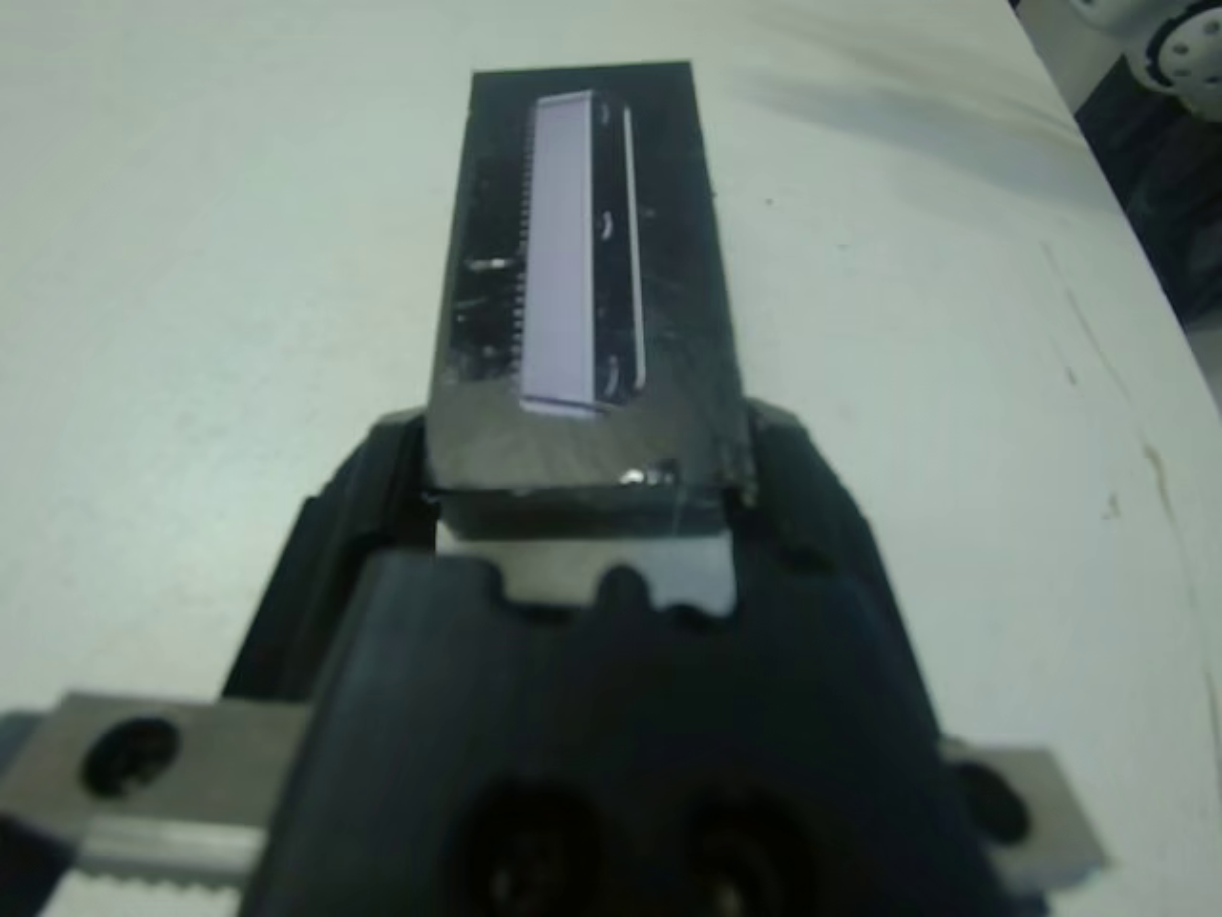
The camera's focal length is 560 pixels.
Measured across, the box comes to 53 millimeters.
From the look of it, the box is 94 millimeters from the camera.
